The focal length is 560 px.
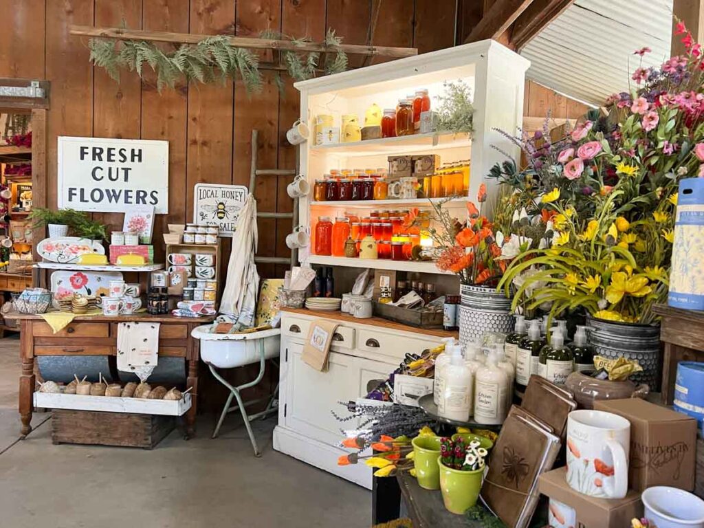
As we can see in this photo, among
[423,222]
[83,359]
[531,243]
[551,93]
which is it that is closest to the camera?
[531,243]

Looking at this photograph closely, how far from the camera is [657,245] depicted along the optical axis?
1326mm

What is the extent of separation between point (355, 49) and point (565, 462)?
2854 mm

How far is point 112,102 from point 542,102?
4.25 metres

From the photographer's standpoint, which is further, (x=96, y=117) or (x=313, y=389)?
(x=96, y=117)

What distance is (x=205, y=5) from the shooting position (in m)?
3.87

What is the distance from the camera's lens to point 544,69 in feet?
17.2

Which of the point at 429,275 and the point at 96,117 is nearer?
the point at 429,275

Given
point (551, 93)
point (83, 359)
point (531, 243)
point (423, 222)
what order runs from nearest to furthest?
point (531, 243) < point (423, 222) < point (83, 359) < point (551, 93)

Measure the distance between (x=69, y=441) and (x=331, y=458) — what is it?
167cm

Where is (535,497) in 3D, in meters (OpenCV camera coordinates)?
(0.34, 0.43, 1.03)

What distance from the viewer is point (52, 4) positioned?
381 cm

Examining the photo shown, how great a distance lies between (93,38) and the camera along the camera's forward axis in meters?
3.41

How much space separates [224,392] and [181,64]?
224 cm

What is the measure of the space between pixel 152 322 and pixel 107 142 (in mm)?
1343

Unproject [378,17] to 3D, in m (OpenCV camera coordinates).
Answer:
(0.19, -1.74, 3.94)

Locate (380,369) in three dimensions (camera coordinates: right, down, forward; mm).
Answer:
(150, 554, 2922)

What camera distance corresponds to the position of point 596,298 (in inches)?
54.7

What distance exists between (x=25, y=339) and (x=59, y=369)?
276 millimetres

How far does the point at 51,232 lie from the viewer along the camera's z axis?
3678mm

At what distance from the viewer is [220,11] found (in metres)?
3.88

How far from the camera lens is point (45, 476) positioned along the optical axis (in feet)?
9.98

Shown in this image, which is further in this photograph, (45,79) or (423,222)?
(45,79)
